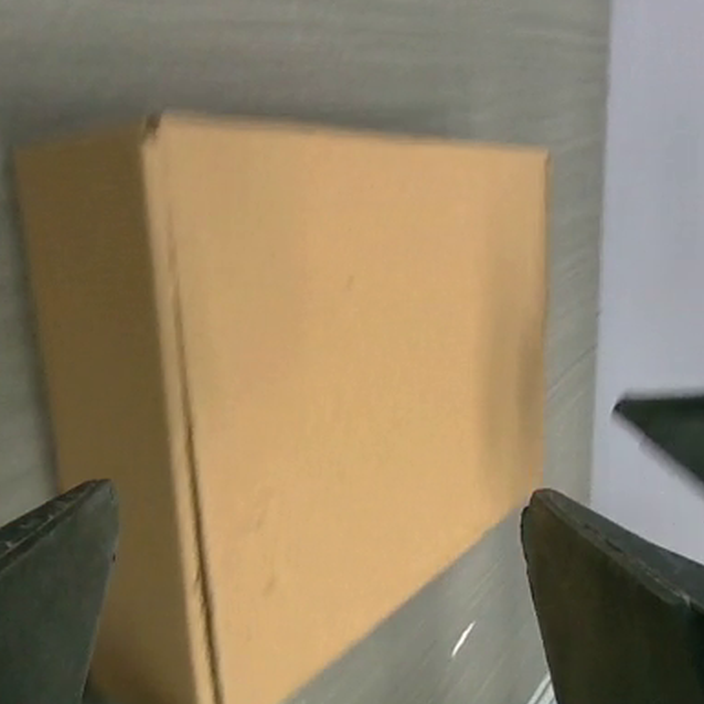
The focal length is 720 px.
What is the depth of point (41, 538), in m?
0.110
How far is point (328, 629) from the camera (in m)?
0.252
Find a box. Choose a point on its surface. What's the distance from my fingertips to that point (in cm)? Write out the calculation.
Where the fingertips would meet: pixel (313, 491), depth ≈ 14.9 cm
Box: pixel (289, 313), depth ≈ 21.9 cm
Ahead = object depth - fingertip depth = 21.9 - 14.9 = 7.0 cm
Right of the fingertips ≈ -0.8 cm
Down from the fingertips ≈ -4.6 cm
Distance = sqrt(ahead^2 + right^2 + down^2) = sqrt(7.0^2 + (-0.8)^2 + (-4.6)^2) = 8.4 cm
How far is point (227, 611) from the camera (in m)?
0.210
